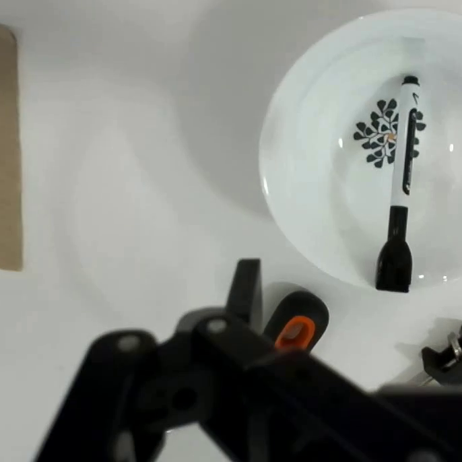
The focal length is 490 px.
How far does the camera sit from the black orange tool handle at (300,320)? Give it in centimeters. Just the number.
33.8
